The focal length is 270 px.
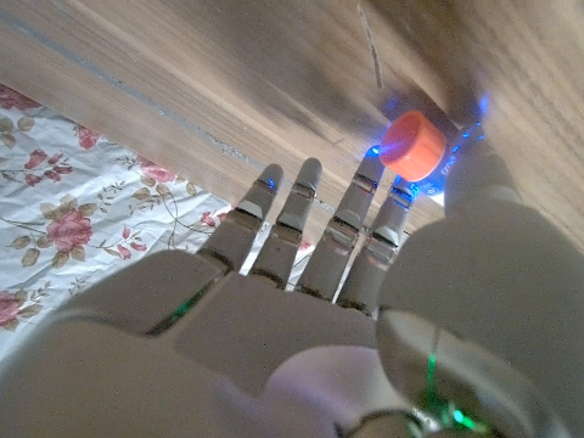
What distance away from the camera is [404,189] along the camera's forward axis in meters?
0.131

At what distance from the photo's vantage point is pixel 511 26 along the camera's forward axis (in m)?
0.082

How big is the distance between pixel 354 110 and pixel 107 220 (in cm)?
47.2

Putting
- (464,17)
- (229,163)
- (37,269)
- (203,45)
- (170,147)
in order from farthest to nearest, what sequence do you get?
(37,269), (170,147), (229,163), (203,45), (464,17)

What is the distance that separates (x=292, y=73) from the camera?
5.94 inches

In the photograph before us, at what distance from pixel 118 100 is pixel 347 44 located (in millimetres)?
271

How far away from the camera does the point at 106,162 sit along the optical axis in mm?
490

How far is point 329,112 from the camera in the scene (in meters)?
0.165

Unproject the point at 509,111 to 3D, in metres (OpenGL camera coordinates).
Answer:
(0.093, 0.043, -0.106)

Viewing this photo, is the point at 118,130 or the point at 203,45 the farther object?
the point at 118,130

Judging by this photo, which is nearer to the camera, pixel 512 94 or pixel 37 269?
pixel 512 94

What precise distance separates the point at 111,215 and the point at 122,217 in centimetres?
1.5

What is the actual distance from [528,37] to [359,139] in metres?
0.098

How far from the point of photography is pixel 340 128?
174mm

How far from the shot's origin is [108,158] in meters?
0.492

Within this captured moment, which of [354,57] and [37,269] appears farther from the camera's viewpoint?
[37,269]

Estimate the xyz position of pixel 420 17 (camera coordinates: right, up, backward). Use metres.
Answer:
(0.046, 0.067, -0.094)

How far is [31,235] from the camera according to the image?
457 mm

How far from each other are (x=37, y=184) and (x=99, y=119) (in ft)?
0.511

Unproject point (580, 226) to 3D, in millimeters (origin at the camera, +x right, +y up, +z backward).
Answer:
(180, -4, -146)

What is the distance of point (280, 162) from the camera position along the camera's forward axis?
0.264 metres

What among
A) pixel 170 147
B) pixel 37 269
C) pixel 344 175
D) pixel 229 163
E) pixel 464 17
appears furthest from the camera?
pixel 37 269

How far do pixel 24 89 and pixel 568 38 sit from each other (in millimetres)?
571
